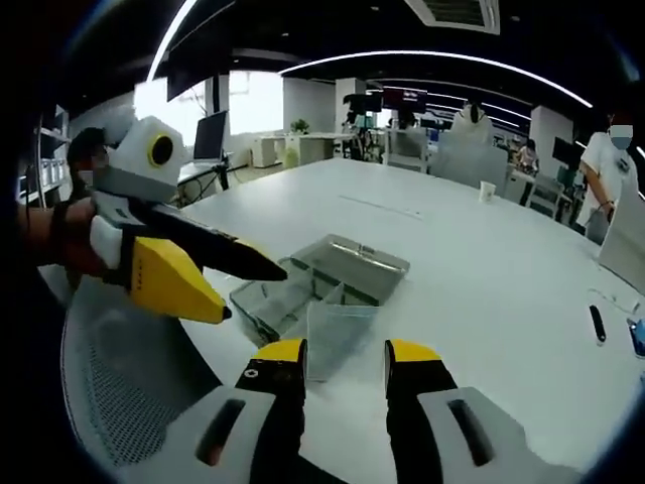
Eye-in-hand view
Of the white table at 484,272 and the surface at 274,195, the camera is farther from the surface at 274,195.
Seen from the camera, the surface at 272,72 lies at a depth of 393.3 cm.
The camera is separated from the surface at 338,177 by 90.4 cm.
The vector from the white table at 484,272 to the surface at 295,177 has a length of 81.8 cm.
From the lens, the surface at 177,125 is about 275.7 cm away.
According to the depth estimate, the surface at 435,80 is 401.3 cm from the camera.
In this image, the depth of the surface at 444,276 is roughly 35.5 cm.
